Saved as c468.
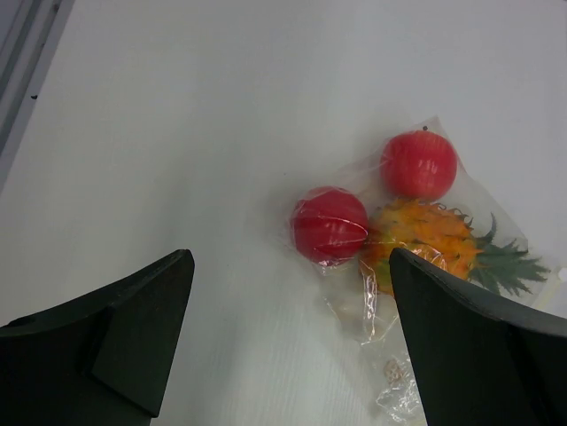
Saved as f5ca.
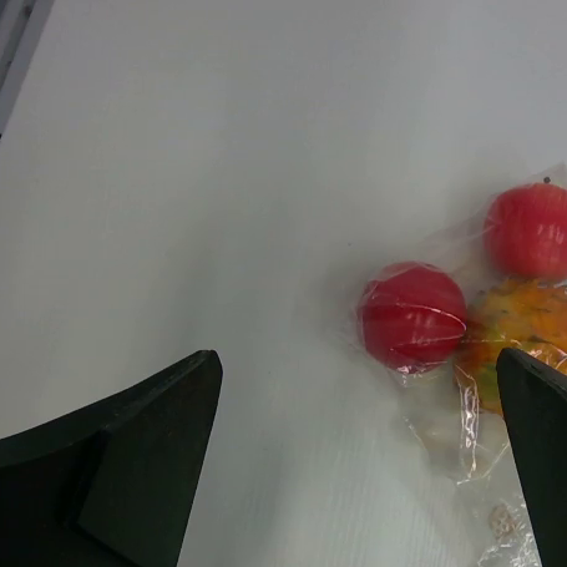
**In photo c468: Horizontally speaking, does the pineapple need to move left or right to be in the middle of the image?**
left

